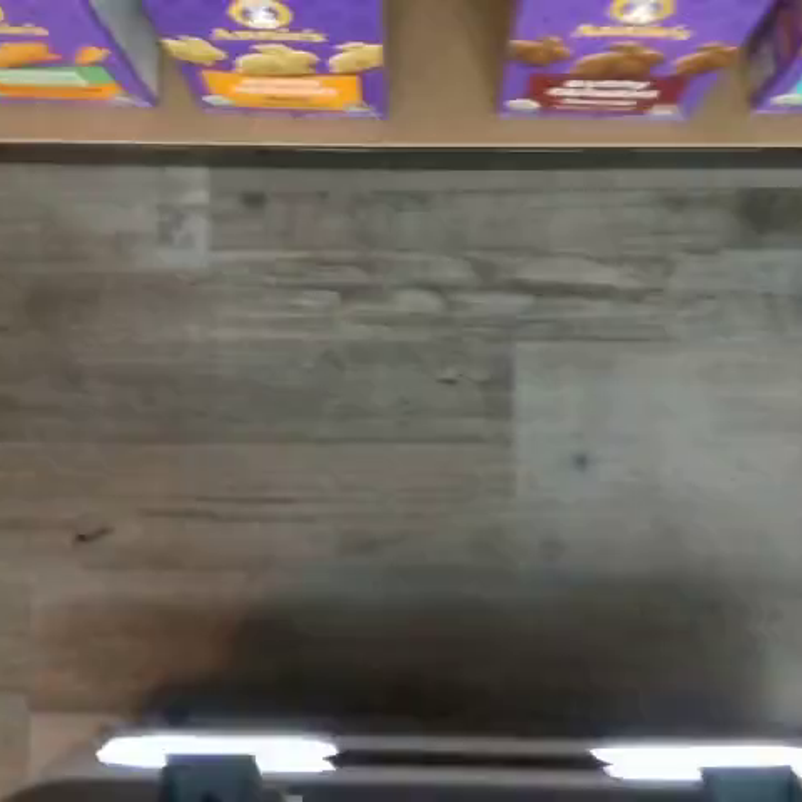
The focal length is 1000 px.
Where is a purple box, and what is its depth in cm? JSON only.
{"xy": [298, 57], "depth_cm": 64.1}
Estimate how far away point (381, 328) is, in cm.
81.2
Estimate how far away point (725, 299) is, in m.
0.802
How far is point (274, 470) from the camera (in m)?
0.808
